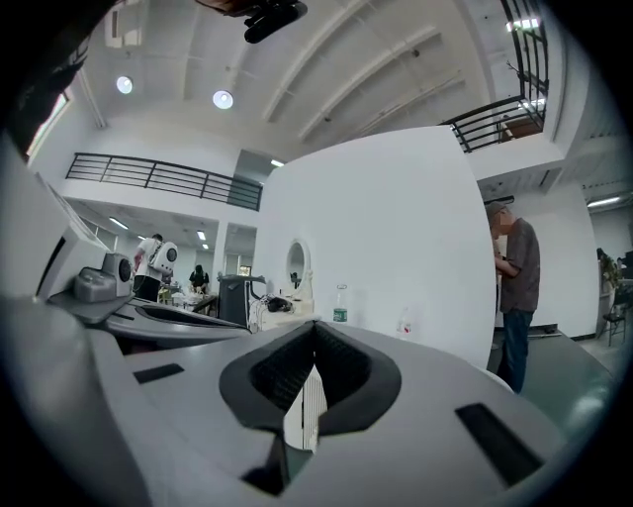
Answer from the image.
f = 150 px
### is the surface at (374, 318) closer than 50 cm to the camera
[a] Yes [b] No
[b] No

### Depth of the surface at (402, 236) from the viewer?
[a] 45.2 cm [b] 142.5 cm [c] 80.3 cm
[c] 80.3 cm

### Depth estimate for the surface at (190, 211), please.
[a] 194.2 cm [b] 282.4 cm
[b] 282.4 cm

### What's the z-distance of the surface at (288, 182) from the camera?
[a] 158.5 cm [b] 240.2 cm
[b] 240.2 cm

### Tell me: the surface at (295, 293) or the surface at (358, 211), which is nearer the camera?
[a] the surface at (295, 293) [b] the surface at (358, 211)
[b] the surface at (358, 211)

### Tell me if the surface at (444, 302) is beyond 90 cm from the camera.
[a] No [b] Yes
[a] No

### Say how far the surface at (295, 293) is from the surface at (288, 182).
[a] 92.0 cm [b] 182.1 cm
[b] 182.1 cm

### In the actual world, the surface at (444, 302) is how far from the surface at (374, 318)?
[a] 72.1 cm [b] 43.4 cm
[b] 43.4 cm

